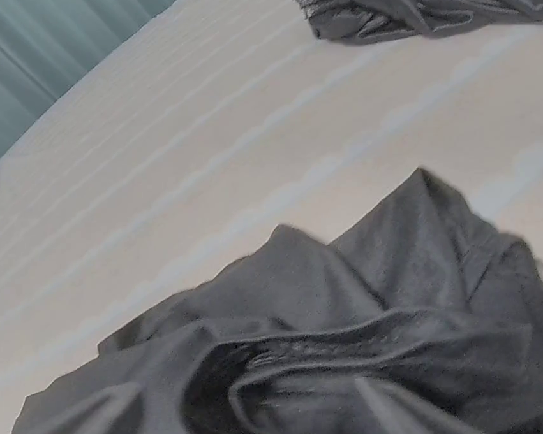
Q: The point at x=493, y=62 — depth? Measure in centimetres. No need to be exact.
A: 18 centimetres, roughly.
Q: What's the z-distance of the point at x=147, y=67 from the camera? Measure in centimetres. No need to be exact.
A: About 56 centimetres.
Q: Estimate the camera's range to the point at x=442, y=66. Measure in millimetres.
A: The camera is 195 millimetres from the point at x=442, y=66.
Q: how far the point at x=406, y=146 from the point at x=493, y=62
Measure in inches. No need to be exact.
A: That's roughly 3 inches.
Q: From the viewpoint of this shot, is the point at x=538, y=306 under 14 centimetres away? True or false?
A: True
